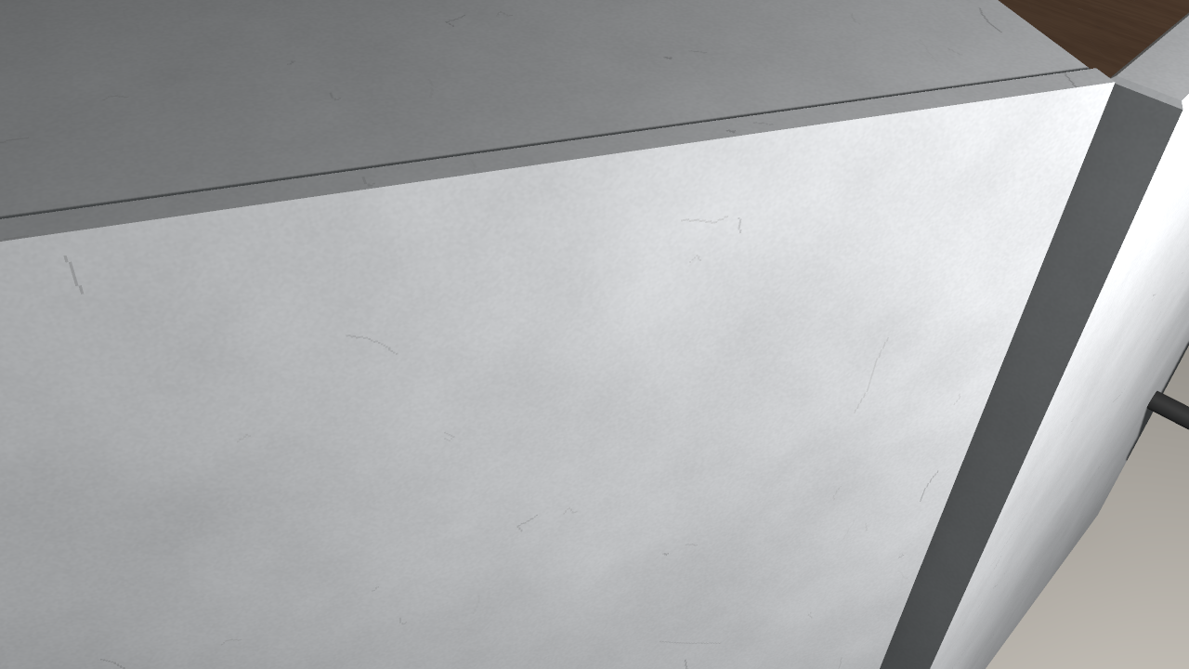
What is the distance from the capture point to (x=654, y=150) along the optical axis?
181 millimetres

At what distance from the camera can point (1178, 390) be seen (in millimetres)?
602

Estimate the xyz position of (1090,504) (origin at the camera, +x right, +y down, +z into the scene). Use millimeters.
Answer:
(199, 68, 466)

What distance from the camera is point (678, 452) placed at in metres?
0.232

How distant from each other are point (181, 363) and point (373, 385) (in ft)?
0.102

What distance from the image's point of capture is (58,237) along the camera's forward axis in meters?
0.155

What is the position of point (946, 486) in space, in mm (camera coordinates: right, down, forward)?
(84, 36, 277)

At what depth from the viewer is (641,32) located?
0.692 ft

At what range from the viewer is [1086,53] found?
0.832 metres

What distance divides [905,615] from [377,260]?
202mm

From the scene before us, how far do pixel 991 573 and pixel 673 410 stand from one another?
146 mm

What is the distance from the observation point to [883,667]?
33.2cm

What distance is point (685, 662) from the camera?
28.8 centimetres

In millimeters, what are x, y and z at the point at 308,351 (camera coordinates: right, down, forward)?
(-45, 3, 183)

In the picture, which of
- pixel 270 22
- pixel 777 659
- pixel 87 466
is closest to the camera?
pixel 87 466

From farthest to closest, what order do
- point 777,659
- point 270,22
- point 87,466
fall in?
point 777,659 → point 270,22 → point 87,466

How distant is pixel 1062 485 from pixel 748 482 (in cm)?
15.1

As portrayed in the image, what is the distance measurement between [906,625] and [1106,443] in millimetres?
127

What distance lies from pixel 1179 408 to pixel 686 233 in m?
0.327

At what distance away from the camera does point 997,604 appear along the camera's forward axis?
375 mm

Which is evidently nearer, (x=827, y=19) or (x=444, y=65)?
(x=444, y=65)

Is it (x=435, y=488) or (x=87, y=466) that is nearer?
(x=87, y=466)

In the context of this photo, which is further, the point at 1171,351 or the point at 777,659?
the point at 1171,351
